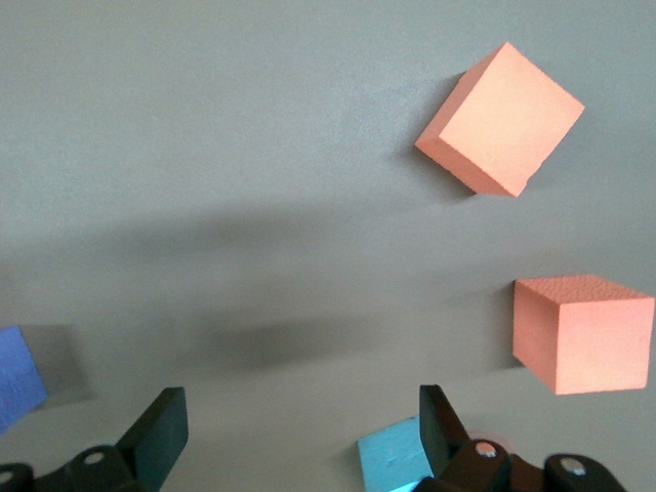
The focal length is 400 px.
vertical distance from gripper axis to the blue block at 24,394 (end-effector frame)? down: 6.0 centimeters
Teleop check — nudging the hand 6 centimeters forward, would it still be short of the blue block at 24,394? yes
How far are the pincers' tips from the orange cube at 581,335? 18.6 centimeters
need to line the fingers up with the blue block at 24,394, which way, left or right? left
